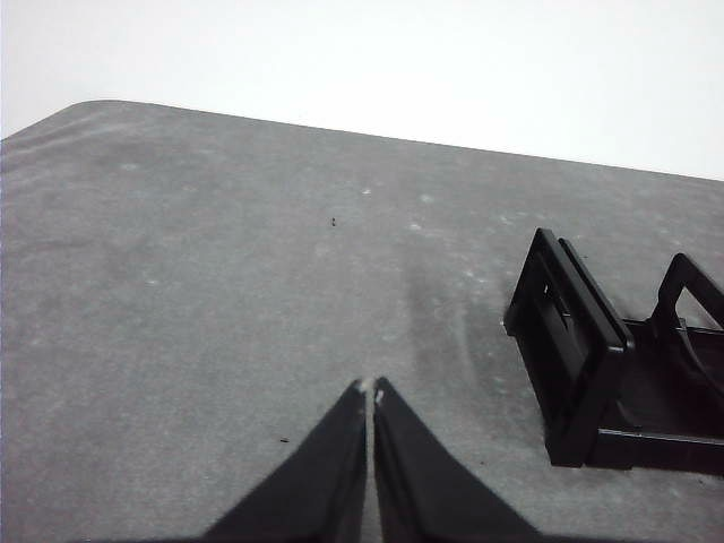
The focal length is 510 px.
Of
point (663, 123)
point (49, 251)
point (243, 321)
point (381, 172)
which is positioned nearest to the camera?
point (243, 321)

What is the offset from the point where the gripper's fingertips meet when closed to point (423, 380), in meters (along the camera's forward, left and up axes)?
(0.184, -0.031, -0.035)

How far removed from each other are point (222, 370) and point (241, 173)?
0.295 m

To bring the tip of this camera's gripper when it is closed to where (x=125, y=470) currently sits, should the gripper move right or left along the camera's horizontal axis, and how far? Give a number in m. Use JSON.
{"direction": "left", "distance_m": 0.112}

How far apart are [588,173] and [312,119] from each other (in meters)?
0.374

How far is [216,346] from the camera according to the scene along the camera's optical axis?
30.9 centimetres

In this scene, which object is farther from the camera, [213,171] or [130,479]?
[213,171]

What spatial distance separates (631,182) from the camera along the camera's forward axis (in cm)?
67.0

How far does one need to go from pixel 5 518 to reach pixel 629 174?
0.735m

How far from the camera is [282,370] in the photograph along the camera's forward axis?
299 mm

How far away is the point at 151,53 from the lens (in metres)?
0.656

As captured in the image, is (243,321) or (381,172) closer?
(243,321)

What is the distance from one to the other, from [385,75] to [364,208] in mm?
247

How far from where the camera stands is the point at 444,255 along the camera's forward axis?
17.41 inches

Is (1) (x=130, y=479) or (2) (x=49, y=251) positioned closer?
(1) (x=130, y=479)

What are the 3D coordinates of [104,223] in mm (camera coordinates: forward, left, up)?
(416, 214, 39)

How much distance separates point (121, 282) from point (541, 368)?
28.0cm

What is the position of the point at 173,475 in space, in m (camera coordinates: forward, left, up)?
(0.234, 0.089, -0.092)

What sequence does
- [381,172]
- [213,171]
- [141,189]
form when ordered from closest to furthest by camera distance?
[141,189] → [213,171] → [381,172]

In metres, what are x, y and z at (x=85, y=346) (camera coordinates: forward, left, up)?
(0.296, 0.163, -0.043)

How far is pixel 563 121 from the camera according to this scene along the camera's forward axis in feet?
2.244

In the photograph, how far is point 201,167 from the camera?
0.535m

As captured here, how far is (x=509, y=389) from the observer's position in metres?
0.310

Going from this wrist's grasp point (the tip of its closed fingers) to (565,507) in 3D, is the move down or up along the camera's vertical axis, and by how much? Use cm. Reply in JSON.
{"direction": "down", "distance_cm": 8.2}

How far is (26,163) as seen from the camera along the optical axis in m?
0.494

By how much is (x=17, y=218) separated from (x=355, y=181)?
308 mm

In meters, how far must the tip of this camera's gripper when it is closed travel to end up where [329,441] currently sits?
0.033
